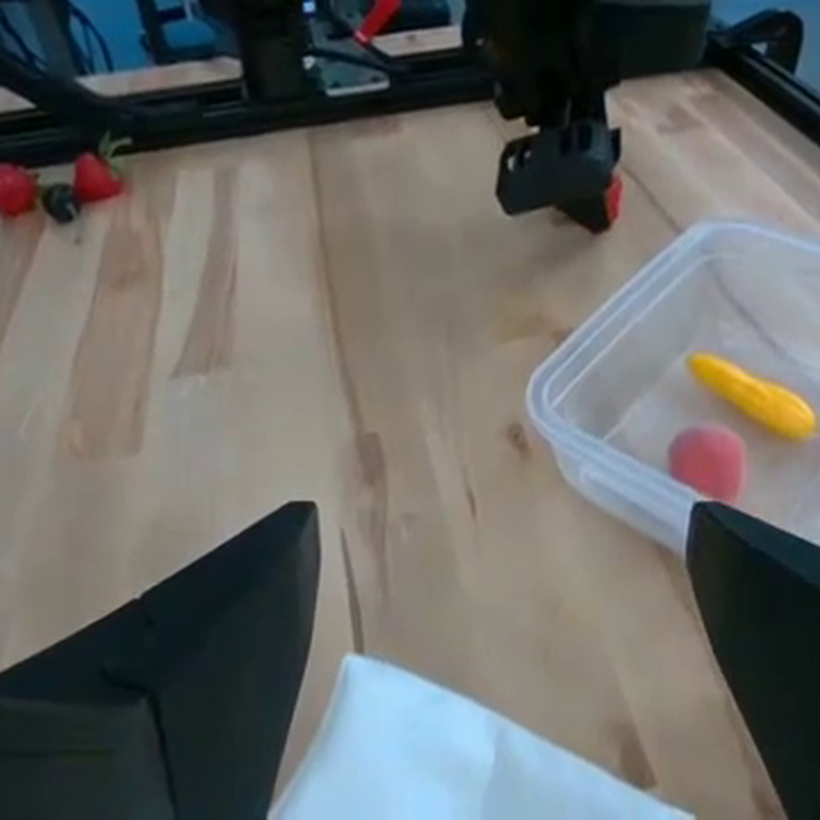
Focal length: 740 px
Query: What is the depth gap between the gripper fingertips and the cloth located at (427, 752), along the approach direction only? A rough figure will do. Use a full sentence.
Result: In the pointing direction, the distance still to close between the jaws and the cloth located at (427, 752) is 7 cm.
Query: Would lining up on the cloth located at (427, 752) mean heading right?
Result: No
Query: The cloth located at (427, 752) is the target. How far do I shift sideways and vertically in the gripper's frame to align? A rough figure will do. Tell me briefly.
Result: Shift 2 cm left and 11 cm down.
